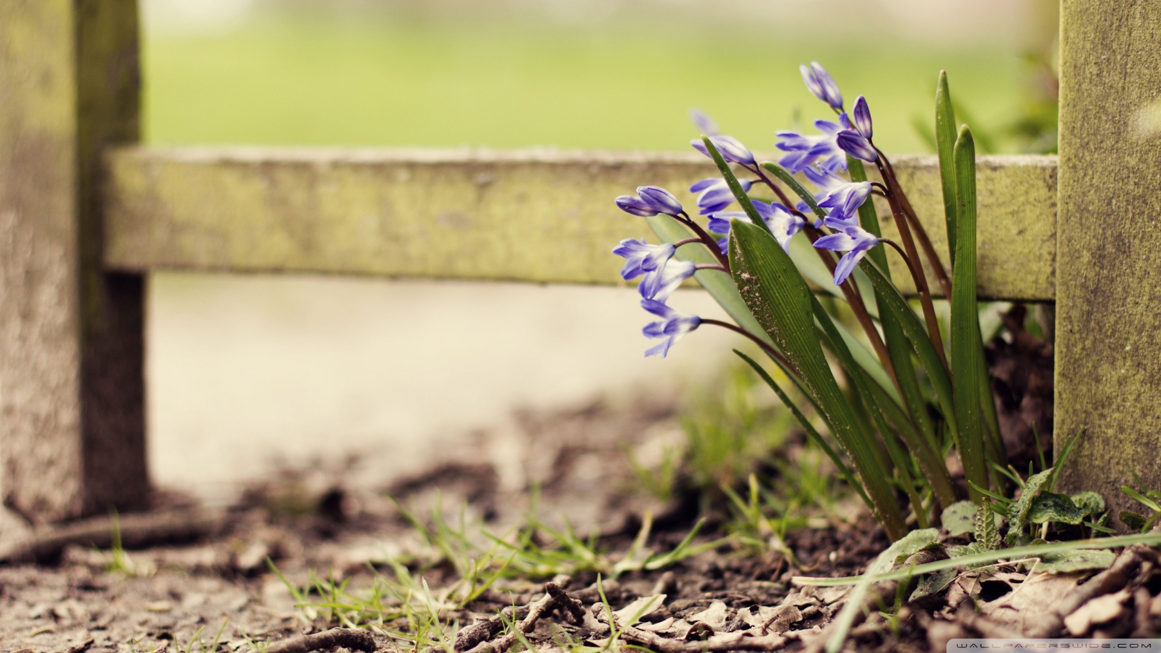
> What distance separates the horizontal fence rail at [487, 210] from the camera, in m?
approximately 0.500 metres
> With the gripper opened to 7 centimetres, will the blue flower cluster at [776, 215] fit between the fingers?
no
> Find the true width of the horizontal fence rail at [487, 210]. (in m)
approximately 0.058 metres
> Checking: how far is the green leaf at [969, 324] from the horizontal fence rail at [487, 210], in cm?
approximately 22.7 centimetres
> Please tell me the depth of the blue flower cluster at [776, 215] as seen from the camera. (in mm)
approximately 385 millimetres
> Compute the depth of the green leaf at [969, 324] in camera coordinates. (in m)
approximately 0.386 metres
